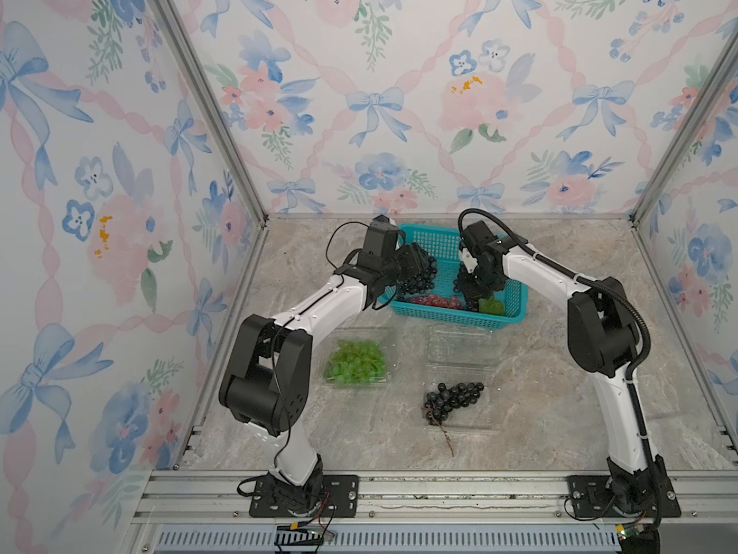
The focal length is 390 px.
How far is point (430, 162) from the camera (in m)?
1.116
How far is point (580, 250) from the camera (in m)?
1.156
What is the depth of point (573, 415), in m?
0.858
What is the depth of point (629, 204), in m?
1.245
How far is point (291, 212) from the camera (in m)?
1.267
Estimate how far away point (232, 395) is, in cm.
48.9
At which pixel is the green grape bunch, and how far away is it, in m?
(352, 362), 0.862 m
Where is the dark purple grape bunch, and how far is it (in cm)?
(438, 404), 83.0 cm
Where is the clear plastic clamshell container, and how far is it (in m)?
(351, 358), 0.871 m
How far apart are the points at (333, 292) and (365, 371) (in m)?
0.314
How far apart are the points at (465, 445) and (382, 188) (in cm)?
73.1
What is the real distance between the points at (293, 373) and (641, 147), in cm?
105.4
